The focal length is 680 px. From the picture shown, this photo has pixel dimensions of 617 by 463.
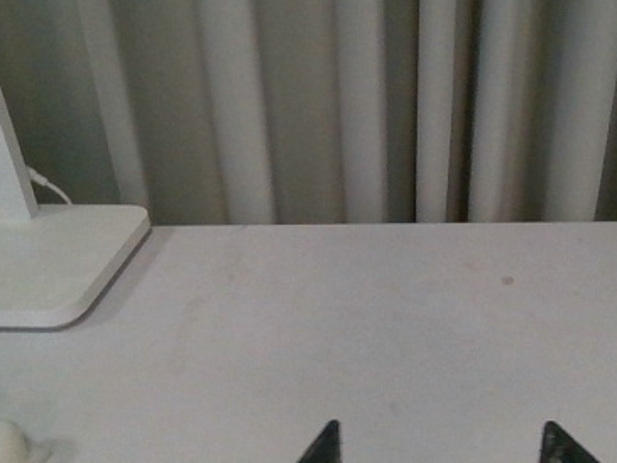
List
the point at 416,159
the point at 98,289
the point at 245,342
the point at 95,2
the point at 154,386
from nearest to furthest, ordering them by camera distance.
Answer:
the point at 154,386, the point at 245,342, the point at 98,289, the point at 95,2, the point at 416,159

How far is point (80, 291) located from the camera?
475 mm

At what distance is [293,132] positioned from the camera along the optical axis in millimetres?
622

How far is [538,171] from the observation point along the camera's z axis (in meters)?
0.599

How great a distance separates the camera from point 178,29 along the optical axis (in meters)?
0.588

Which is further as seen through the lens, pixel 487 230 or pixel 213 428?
pixel 487 230

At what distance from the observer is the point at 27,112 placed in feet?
2.098

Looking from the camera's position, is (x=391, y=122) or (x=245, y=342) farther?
(x=391, y=122)

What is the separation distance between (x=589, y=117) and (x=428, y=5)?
16.0cm

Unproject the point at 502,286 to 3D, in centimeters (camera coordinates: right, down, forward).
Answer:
(14.3, 4.0, 48.2)

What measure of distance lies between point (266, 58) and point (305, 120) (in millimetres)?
63

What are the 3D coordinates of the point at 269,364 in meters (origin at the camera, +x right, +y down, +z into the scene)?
(-0.024, 0.083, 0.418)

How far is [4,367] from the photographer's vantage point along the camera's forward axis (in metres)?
0.434

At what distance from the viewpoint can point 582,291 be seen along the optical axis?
0.467 metres

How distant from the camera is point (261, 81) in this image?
585 mm

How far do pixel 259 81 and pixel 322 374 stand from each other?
28.0cm

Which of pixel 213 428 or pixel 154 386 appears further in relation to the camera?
pixel 154 386

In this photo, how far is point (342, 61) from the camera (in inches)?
22.67

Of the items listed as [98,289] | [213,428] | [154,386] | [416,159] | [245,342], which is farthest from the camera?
[416,159]

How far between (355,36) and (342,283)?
20.5cm

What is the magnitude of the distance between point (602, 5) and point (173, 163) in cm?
39.0

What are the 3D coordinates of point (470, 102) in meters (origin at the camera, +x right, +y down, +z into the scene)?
(0.141, -0.112, 0.584)

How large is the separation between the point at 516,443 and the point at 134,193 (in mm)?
426
